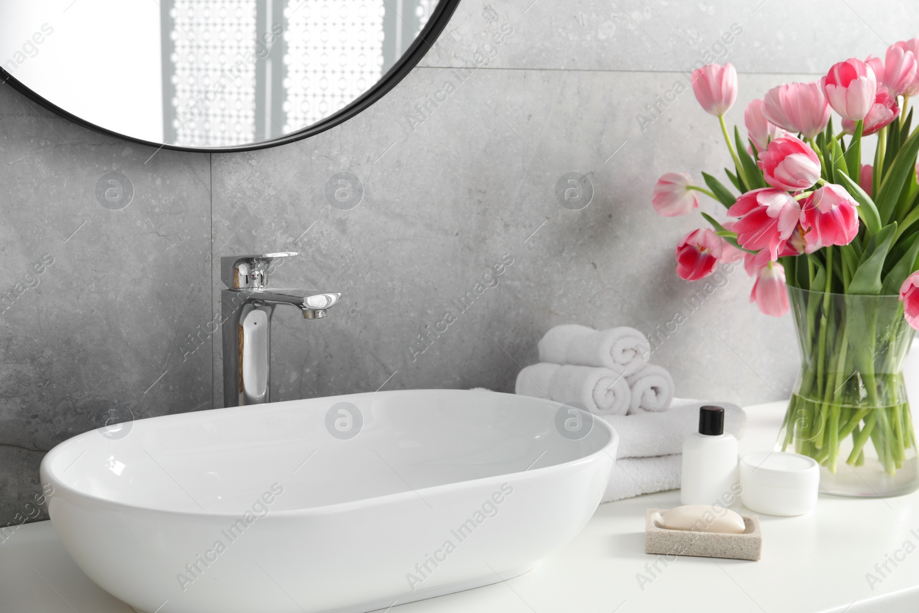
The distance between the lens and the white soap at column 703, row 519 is 1.28 m.
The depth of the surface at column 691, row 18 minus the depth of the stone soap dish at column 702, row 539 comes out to 0.40 m.
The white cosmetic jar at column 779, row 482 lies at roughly 1.37 m from the camera.
